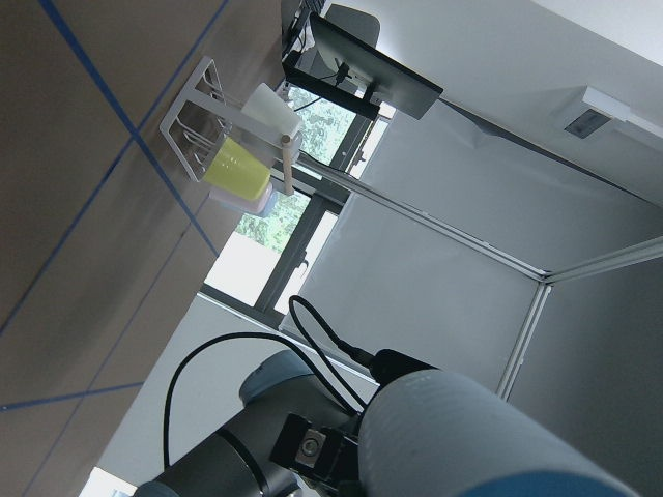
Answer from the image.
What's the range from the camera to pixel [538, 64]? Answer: 2.443 meters
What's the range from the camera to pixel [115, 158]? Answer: 0.608 meters
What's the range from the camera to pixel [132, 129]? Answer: 0.612 meters
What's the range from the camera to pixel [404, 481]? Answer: 0.120 meters
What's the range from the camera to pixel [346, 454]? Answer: 0.212 meters
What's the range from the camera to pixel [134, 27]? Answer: 0.516 meters
